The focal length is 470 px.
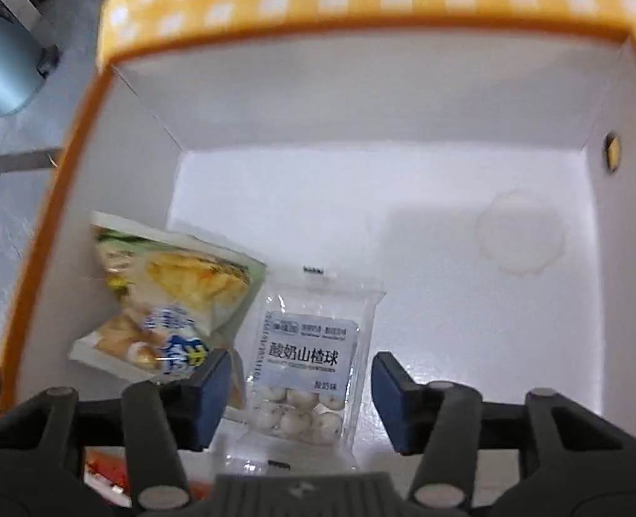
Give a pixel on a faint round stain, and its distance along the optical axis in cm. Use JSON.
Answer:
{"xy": [520, 236], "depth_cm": 26.8}

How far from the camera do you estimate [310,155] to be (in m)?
0.32

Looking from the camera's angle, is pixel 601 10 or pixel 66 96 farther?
pixel 66 96

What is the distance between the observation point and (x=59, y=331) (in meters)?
0.22

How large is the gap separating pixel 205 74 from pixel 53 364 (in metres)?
0.18

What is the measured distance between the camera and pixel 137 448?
68 mm

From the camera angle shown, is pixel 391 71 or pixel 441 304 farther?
pixel 441 304

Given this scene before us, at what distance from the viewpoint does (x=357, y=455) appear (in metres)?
0.24

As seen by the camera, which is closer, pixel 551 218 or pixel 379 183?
pixel 551 218

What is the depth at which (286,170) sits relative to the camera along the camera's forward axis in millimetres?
320

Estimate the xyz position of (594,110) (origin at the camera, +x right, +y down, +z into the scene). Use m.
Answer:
(0.161, -0.085, 0.229)

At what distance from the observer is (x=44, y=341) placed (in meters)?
0.21

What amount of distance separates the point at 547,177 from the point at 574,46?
102 millimetres

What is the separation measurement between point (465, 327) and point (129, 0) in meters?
0.57

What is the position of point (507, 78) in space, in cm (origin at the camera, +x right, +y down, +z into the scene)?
(10.2, -9.6, 22.4)

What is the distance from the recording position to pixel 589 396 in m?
0.23

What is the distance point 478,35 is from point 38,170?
1091 mm

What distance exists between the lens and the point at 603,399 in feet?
0.72
